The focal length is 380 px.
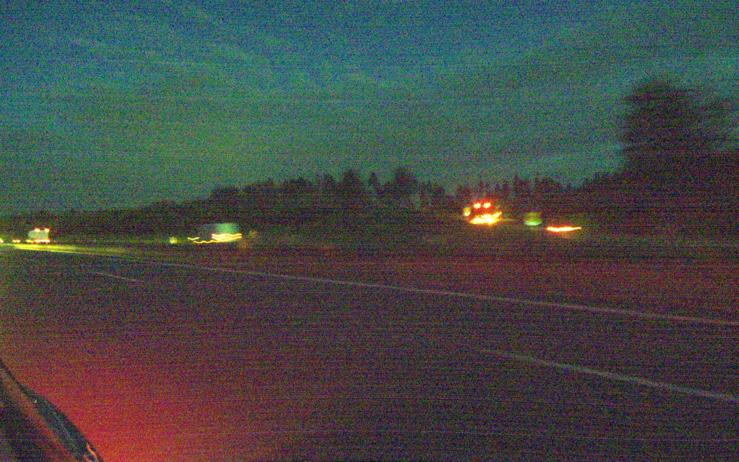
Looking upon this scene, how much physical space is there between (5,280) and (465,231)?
30.3 m

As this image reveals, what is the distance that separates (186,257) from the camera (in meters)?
21.4

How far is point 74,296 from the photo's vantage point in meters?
9.82

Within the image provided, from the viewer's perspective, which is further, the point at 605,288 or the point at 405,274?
the point at 405,274

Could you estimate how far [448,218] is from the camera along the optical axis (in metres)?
40.4

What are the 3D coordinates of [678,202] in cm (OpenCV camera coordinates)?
(3435, -285, 4194)

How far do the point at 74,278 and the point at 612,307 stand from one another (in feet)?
54.6

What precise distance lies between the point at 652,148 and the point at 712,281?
46349mm

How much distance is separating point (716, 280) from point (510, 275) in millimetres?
3733

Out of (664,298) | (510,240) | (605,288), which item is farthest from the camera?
(510,240)

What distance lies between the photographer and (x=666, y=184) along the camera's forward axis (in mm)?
39139

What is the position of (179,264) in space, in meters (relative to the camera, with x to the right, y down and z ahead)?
(-9.77, 1.77, 20.37)

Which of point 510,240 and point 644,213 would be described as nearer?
point 510,240

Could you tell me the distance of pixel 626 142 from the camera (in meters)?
45.5

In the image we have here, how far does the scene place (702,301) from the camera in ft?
23.0

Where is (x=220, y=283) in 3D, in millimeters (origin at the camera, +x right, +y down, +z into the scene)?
(-4371, 1598, 11697)

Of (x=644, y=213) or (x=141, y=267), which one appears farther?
(x=644, y=213)

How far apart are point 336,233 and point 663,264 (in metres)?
40.4

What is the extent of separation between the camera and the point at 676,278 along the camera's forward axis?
290 inches

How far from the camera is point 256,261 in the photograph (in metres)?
16.8

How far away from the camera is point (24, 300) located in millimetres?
9295

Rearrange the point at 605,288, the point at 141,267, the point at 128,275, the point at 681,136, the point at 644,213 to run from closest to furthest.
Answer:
the point at 605,288 → the point at 128,275 → the point at 141,267 → the point at 681,136 → the point at 644,213

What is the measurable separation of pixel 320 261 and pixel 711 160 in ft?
153
